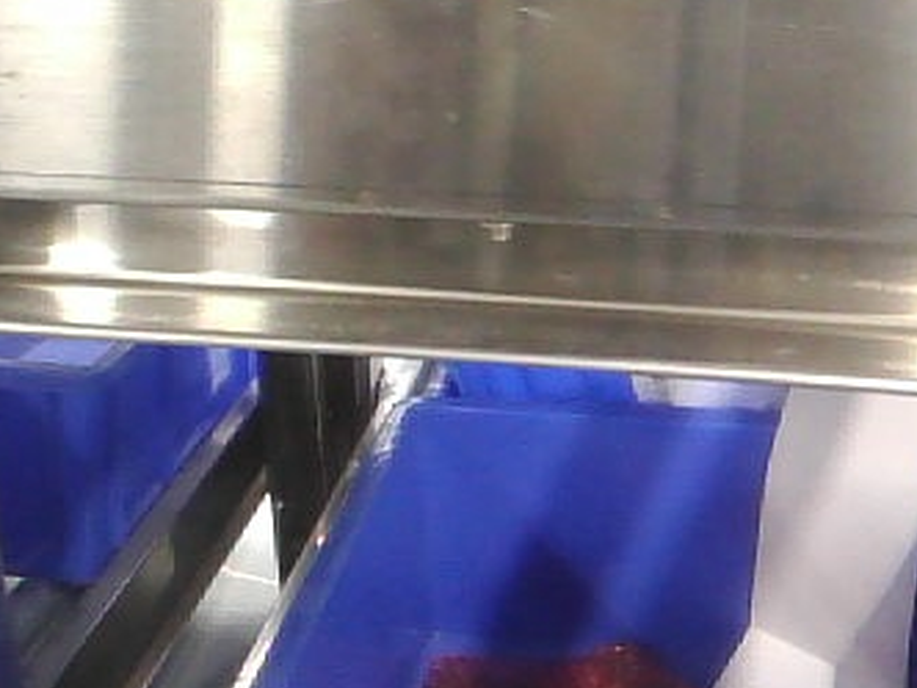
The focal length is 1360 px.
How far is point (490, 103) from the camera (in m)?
0.261
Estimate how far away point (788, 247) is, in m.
0.291
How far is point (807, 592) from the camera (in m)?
0.853
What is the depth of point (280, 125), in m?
0.268
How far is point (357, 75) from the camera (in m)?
0.263
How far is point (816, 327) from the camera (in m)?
0.293
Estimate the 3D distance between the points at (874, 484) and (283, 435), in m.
0.647
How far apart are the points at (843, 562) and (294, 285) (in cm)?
61.5
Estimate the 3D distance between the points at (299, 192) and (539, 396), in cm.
66.8
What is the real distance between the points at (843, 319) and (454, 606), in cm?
69.8
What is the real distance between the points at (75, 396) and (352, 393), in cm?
38.3
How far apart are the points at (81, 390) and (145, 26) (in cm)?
73.2
